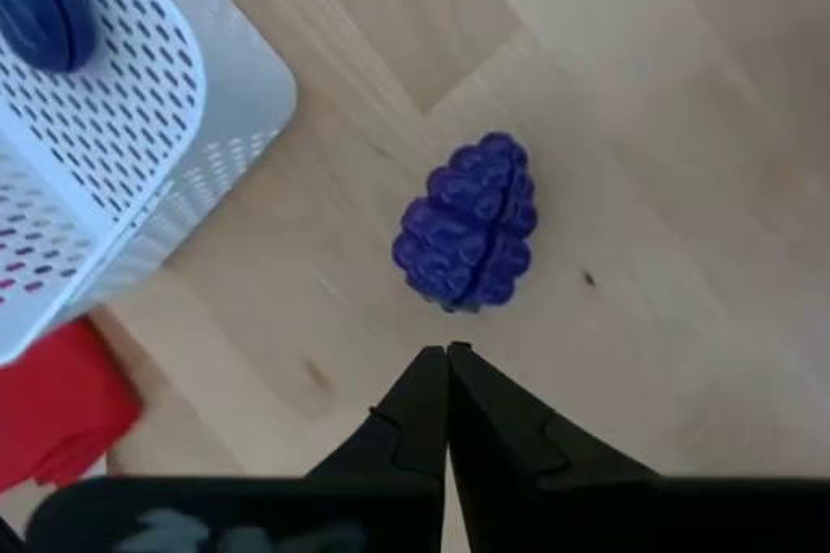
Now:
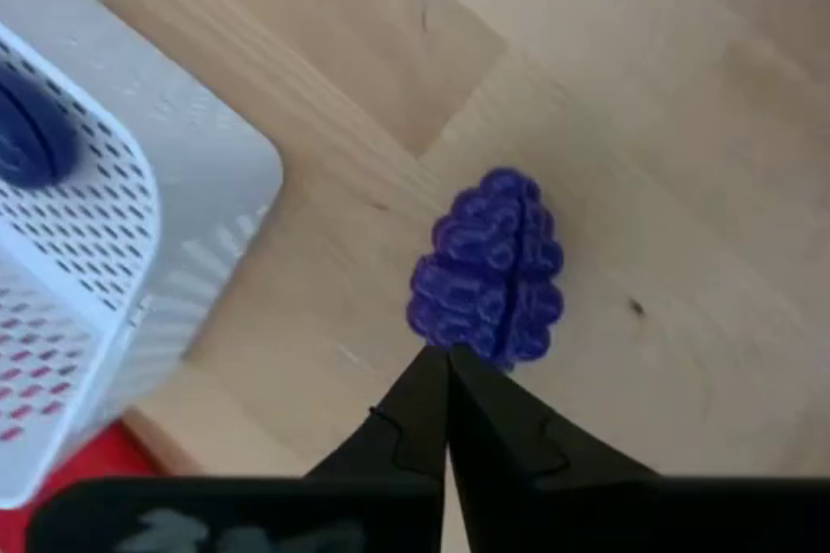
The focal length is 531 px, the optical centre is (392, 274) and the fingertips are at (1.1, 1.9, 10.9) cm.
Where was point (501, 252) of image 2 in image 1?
[487, 204]
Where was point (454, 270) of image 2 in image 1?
[444, 212]
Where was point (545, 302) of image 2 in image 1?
[516, 256]
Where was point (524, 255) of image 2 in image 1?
[507, 210]
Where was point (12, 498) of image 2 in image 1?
out of view
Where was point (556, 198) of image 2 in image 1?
[540, 169]
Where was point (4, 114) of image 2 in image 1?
out of view
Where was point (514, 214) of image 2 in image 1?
[504, 173]
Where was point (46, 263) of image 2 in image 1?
[39, 149]
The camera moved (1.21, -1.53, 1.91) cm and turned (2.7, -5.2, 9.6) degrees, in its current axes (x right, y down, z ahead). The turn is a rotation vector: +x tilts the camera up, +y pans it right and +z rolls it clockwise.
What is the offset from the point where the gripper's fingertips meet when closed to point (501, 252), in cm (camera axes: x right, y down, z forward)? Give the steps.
Same point in image 1: (487, 204)
Lens distortion: small
Without the rotation = (487, 204) rotated by (-2.7, 5.2, -9.6) degrees = (526, 209)
Parallax in y = 209 - 252 = -43 px
Pixels from centre = 209 - 274 = -65 px
Depth = (focal length · move down - pixels from centre · move ahead) / parallax = (531 · (-1.53) - (-65) · 1.91) / (-43) = (-812.43 - (-124.15)) / (-43) = -688.28 / (-43) = 16.0 cm
Right of the camera = (x - centre x) · depth / focal length = (501 - 392) · 16.0 / 531 = 3.3 cm
Down from the camera = (y - centre y) · depth / focal length = (252 - 274) · 16.0 / 531 = -0.7 cm
From the fingertips = (right, down, depth) - fingertips = (3.3, -0.7, 16.0) - (1.1, 1.9, 10.9) = (2.2, -2.6, 5.1) cm
Between the fingers? no
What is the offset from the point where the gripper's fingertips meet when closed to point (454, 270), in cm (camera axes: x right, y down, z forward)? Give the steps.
Same point in image 1: (444, 212)
Lens distortion: small
Without the rotation = (444, 212) rotated by (-2.7, 5.2, -9.6) degrees = (484, 225)
Parallax in y = 225 - 270 = -45 px
Pixels from centre = 225 - 274 = -49 px
Depth = (focal length · move down - pixels from centre · move ahead) / parallax = (531 · (-1.53) - (-49) · 1.91) / (-45) = (-812.43 - (-93.59)) / (-45) = -718.84 / (-45) = 16.0 cm
Right of the camera = (x - centre x) · depth / focal length = (454 - 392) · 16.0 / 531 = 1.9 cm
Down from the camera = (y - centre y) · depth / focal length = (270 - 274) · 16.0 / 531 = -0.1 cm
From the fingertips = (right, down, depth) - fingertips = (1.9, -0.1, 16.0) - (1.1, 1.9, 10.9) = (0.8, -2.0, 5.1) cm
Between the fingers? no
